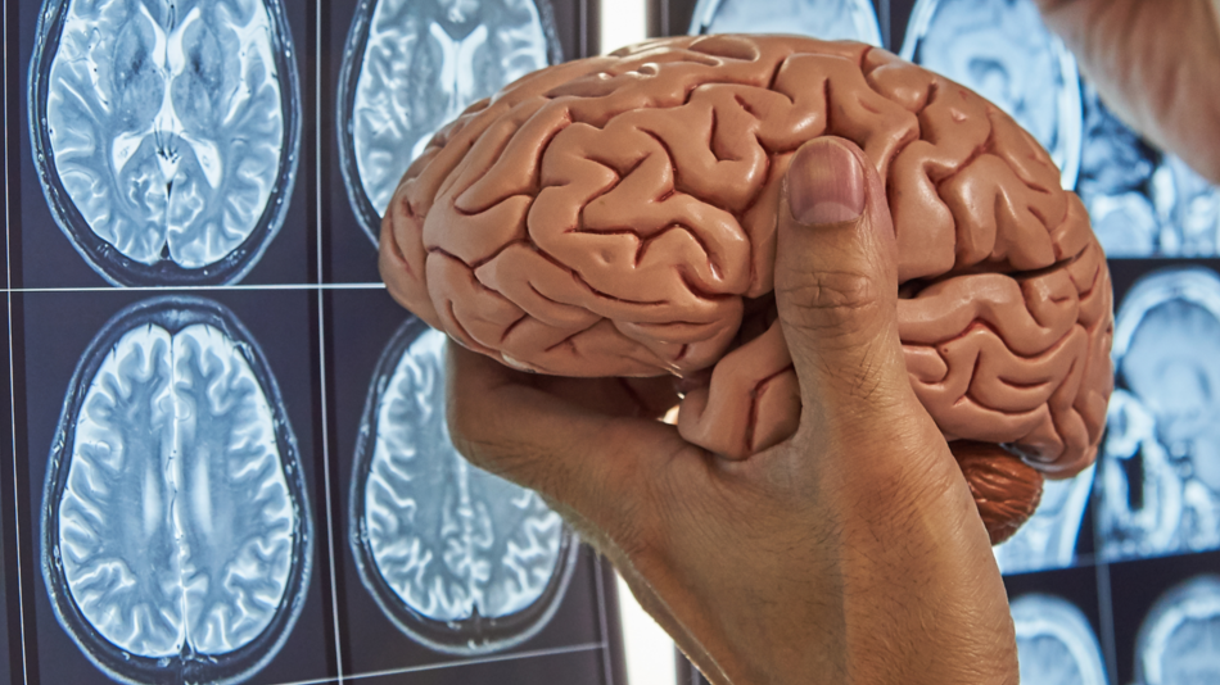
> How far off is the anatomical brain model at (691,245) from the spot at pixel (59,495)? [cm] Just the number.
15.9
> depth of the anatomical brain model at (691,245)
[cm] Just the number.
38.2
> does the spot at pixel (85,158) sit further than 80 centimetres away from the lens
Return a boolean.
False
